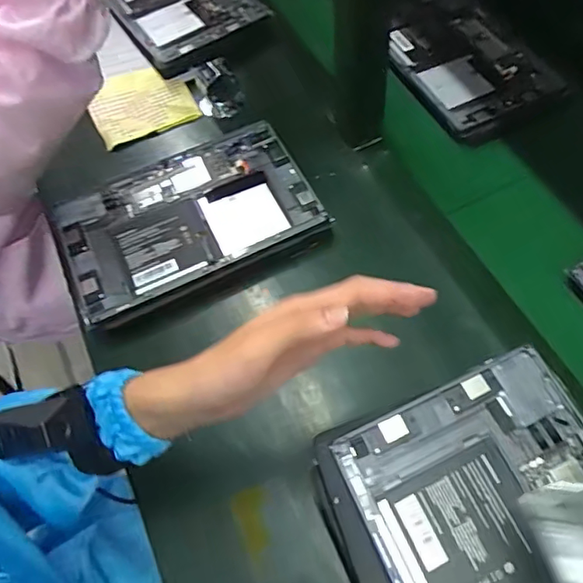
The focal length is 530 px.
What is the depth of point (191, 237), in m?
0.567
